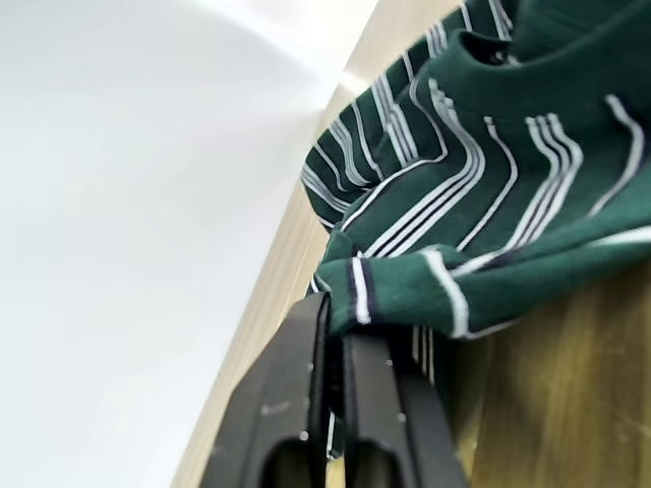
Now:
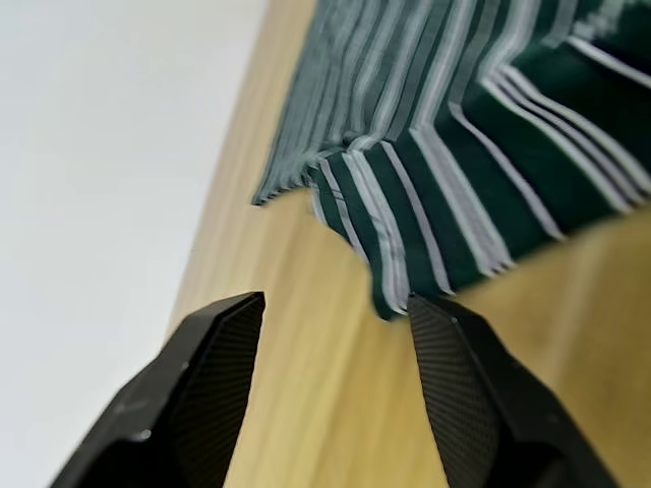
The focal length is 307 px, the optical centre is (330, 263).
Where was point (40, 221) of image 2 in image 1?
[41, 366]
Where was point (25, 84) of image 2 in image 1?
[58, 233]
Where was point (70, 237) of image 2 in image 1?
[68, 383]
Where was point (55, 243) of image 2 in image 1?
[51, 390]
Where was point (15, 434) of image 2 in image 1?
out of view
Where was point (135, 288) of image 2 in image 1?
[126, 442]
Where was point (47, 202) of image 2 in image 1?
[53, 346]
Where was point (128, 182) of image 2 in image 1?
[141, 322]
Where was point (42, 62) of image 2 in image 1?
[78, 213]
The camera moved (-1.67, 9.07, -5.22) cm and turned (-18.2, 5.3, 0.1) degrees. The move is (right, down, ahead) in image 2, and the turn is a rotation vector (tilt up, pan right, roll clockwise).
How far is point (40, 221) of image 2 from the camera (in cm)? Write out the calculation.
Same point in image 1: (41, 366)
Lens distortion: small
Without the rotation = (41, 366) rotated by (18.2, -5.3, -0.1) degrees = (2, 270)
Disparity in y = 270 - 221 = 49 px
Pixels from centre = 270 - 263 = 7 px
Depth = (focal length * move down - pixels from centre * move ahead) / disparity = (307 * 9.07 - 7 * (-5.22)) / 49 = (2784.49 - (-36.54)) / 49 = 2821.03 / 49 = 57.6 cm
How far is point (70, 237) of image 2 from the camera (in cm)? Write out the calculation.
Same point in image 1: (68, 383)
Lens distortion: small
Without the rotation = (68, 383) rotated by (18.2, -5.3, -0.1) degrees = (37, 286)
Disparity in y = 286 - 237 = 49 px
Pixels from centre = 286 - 263 = 23 px
Depth = (focal length * move down - pixels from centre * move ahead) / disparity = (307 * 9.07 - 23 * (-5.22)) / 49 = (2784.49 - (-120.06)) / 49 = 2904.55 / 49 = 59.3 cm
